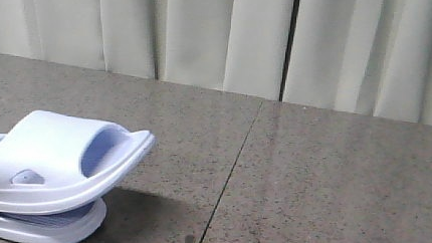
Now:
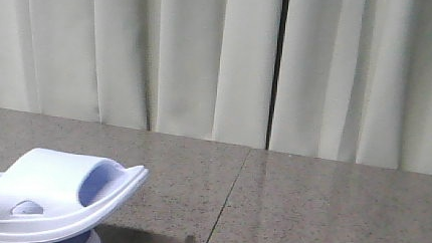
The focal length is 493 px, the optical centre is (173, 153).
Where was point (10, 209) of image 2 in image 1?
[10, 178]
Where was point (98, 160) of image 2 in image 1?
[102, 124]
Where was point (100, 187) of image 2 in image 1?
[105, 151]
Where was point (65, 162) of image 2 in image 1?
[67, 128]
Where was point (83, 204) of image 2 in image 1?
[86, 174]
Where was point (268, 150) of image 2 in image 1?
[282, 101]
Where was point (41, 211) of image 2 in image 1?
[42, 181]
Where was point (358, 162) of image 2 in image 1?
[376, 115]
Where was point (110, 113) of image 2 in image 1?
[115, 61]
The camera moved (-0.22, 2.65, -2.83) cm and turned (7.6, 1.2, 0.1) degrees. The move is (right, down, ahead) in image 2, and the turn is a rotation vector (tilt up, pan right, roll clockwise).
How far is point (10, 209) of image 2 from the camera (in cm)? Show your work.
In image 1: (10, 178)
Lens distortion: small
Without the rotation = (10, 178) rotated by (-7.6, -1.2, -0.1) degrees = (-4, 245)
Parallax in y = 245 − 209 = 36 px
Pixels from centre = 245 − 153 = 92 px
Depth = (focal length × move down − pixels from centre × move ahead) / parallax = (493 × 2.65 − 92 × (-2.83)) / 36 = (1306.45 − (-260.36)) / 36 = 1566.81 / 36 = 43.5 cm
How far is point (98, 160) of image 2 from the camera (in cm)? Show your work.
In image 1: (102, 124)
Lens distortion: small
Without the rotation = (102, 124) rotated by (-7.6, -1.2, -0.1) degrees = (91, 190)
Parallax in y = 190 − 160 = 30 px
Pixels from centre = 190 − 153 = 37 px
Depth = (focal length × move down − pixels from centre × move ahead) / parallax = (493 × 2.65 − 37 × (-2.83)) / 30 = (1306.45 − (-104.71)) / 30 = 1411.16 / 30 = 47.0 cm
